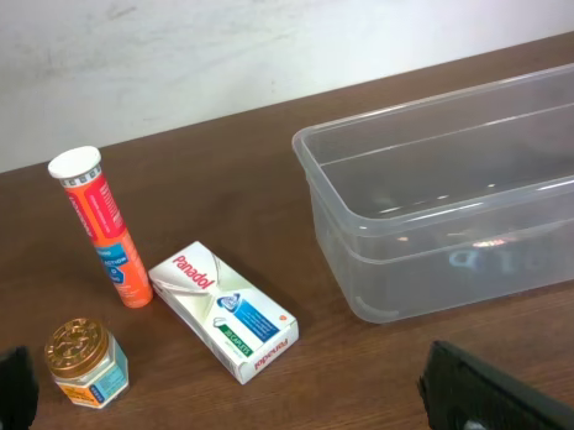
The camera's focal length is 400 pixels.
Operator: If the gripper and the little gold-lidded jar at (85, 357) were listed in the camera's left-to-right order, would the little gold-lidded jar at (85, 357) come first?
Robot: yes
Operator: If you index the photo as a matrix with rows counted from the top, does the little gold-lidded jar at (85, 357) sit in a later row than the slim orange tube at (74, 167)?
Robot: yes
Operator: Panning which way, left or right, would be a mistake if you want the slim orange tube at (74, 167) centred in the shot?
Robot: right
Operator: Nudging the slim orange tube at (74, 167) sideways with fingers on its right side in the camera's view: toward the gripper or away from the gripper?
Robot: away from the gripper
